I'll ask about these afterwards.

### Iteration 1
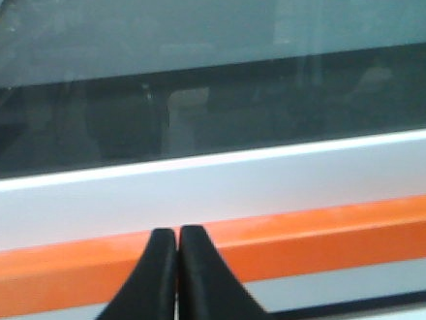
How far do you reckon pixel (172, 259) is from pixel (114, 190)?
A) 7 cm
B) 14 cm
B) 14 cm
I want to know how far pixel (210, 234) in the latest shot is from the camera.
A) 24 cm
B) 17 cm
A) 24 cm

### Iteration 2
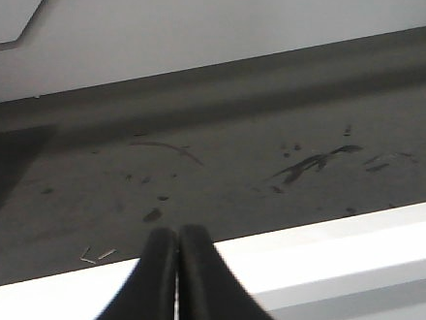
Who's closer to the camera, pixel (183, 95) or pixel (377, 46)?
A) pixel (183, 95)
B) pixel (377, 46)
A) pixel (183, 95)
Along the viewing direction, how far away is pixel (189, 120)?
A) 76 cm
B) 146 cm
A) 76 cm
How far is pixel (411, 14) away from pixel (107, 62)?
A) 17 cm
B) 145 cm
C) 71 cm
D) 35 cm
C) 71 cm
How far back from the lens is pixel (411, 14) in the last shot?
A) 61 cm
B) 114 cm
B) 114 cm
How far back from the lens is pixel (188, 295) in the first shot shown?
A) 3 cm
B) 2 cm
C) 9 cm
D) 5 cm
C) 9 cm
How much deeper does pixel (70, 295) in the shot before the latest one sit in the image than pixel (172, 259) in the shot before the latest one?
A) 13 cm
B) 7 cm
A) 13 cm
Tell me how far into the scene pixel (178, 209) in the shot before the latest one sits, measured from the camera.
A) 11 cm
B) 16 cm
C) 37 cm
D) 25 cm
D) 25 cm
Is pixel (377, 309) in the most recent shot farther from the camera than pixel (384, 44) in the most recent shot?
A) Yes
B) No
B) No
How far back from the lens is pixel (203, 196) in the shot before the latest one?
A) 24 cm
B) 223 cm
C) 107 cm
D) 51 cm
A) 24 cm
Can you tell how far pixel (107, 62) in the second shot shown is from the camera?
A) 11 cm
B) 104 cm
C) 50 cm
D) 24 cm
B) 104 cm
